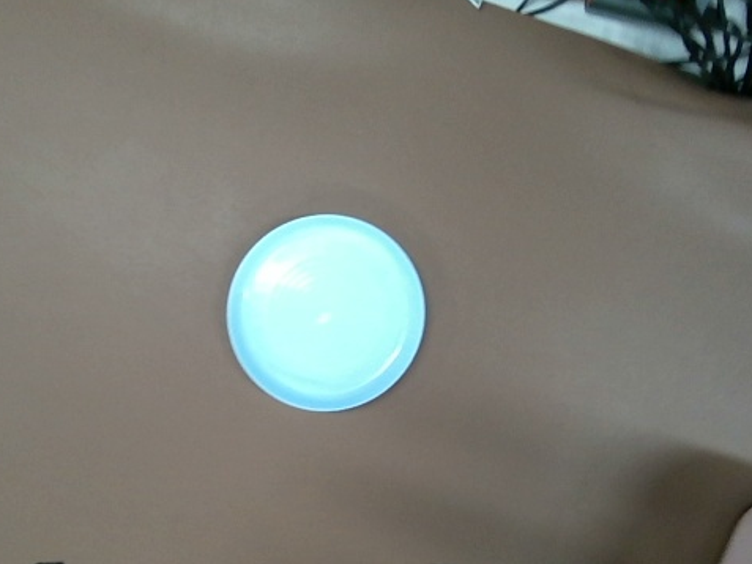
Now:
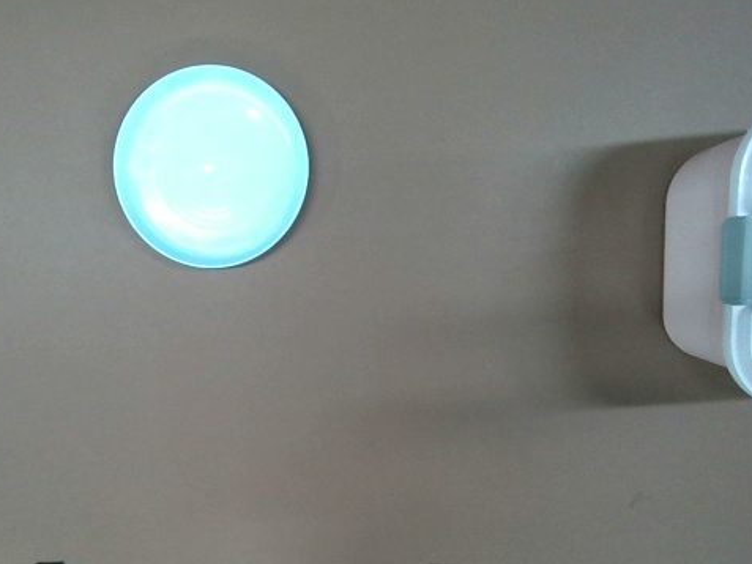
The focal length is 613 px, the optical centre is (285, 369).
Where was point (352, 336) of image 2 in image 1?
[388, 518]
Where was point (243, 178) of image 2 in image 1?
[350, 333]
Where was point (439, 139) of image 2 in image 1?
[545, 374]
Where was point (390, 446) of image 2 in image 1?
out of view
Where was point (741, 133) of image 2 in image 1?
out of view
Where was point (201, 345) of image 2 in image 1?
[243, 465]
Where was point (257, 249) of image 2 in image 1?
[335, 403]
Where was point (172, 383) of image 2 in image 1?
[201, 488]
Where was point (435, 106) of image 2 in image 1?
[555, 343]
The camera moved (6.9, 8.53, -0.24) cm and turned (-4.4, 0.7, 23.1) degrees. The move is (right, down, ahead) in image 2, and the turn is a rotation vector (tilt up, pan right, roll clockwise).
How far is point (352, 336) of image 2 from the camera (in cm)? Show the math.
Same point in image 1: (388, 518)
Lens distortion: small
Corrected for the turn = (388, 518) rotated by (4.4, -0.7, -23.1) degrees = (419, 420)
Shift in y = 420 - 336 = 84 px
Pixels from centre = 420 - 369 = 51 px
Depth = (focal length × move down - pixels from centre × move ahead) / shift = (613 × 8.53 - 51 × (-0.24)) / 84 = (5228.89 - (-12.24)) / 84 = 5241.13 / 84 = 62.4 cm
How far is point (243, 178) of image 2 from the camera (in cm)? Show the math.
Same point in image 1: (350, 333)
Lens distortion: small
Corrected for the turn = (350, 333) rotated by (4.4, -0.7, -23.1) degrees = (314, 265)
Shift in y = 265 - 178 = 87 px
Pixels from centre = 265 - 369 = -104 px
Depth = (focal length × move down - pixels from centre × move ahead) / shift = (613 × 8.53 - (-104) × (-0.24)) / 87 = (5228.89 - 24.96) / 87 = 5203.93 / 87 = 59.8 cm
